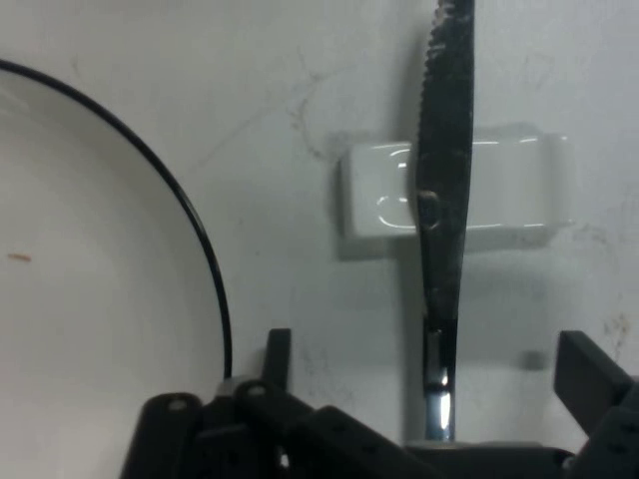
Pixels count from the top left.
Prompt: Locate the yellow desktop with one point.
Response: I'd need a view that shows the yellow desktop, and this one doesn't.

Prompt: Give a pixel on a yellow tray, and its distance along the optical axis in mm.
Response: I can't find the yellow tray in this picture.

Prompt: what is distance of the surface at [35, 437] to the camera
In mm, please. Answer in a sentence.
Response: In camera coordinates, the surface at [35, 437] has a depth of 193 millimetres.

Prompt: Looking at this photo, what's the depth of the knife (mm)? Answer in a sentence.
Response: The camera is separated from the knife by 188 millimetres.

